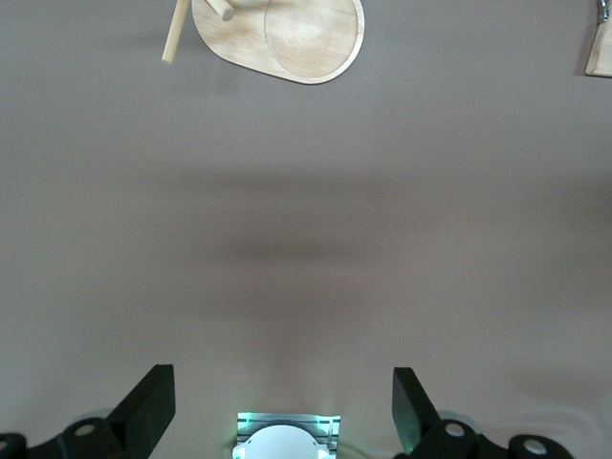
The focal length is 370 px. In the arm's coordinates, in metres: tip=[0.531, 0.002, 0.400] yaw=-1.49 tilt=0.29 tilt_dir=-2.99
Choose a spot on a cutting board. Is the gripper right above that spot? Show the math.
Cutting board: pixel (304, 42)
Where the gripper would land: (294, 174)
Error right in the image ≈ 0.020 m
Error up in the image ≈ 0.172 m
Image right, in the arm's axes = (cos(yaw), sin(yaw)) = (cos(-1.49), sin(-1.49)) = (0.081, -0.997)
Image up, in the arm's axes = (-sin(yaw), cos(yaw)) = (0.997, 0.081)
Move = error right × image right + error up × image up = 0.020 × (0.081, -0.997) + 0.172 × (0.997, 0.081) = (0.173, -0.006) m
New position = tip + move = (0.531, 0.002) + (0.173, -0.006) = (0.704, -0.004) m
Length of the move = √(0.173² + (-0.006)²) = 0.173 m
Lined up (within 0.02 m)? 0.173 ≥ 0.02, so no
